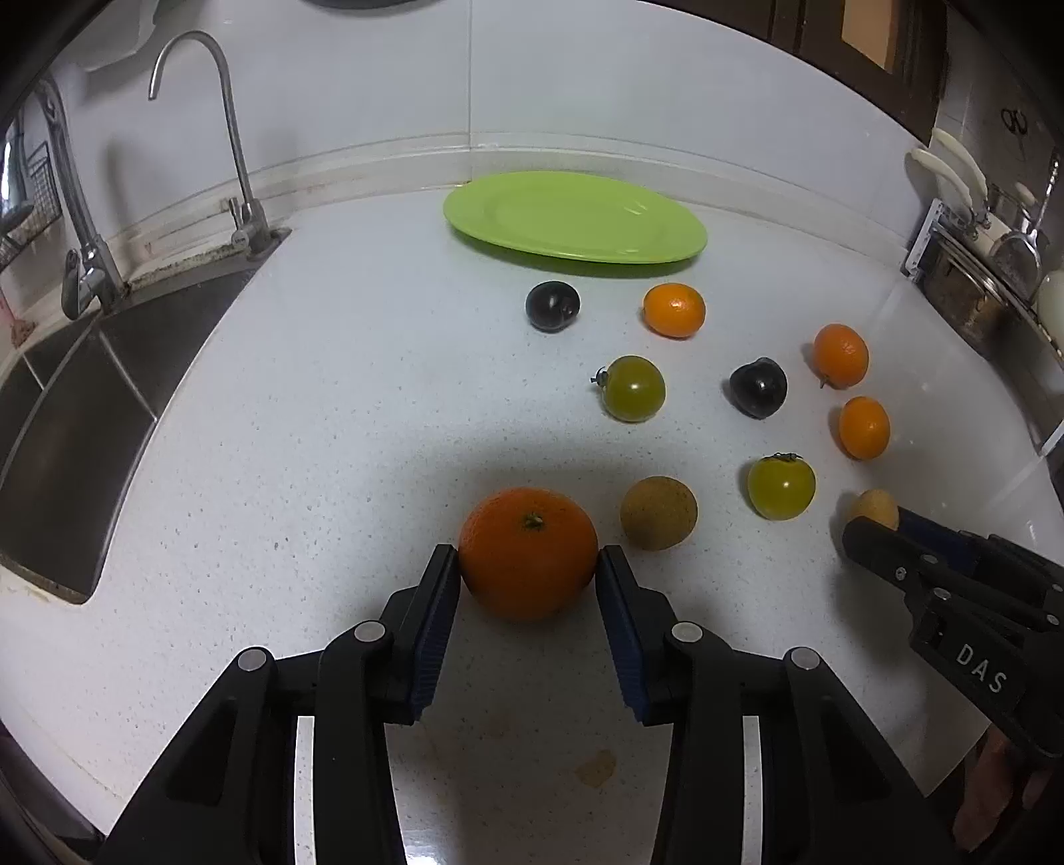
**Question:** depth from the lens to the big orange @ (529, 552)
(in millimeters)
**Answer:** 101 millimeters

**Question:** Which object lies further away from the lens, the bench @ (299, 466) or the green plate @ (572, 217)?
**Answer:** the green plate

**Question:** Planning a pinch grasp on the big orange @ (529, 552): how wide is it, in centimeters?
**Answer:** 3.8 centimeters

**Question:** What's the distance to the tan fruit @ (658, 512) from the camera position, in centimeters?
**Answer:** 12.8 centimeters

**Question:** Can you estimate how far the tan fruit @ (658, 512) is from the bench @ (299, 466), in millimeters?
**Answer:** 143 millimeters

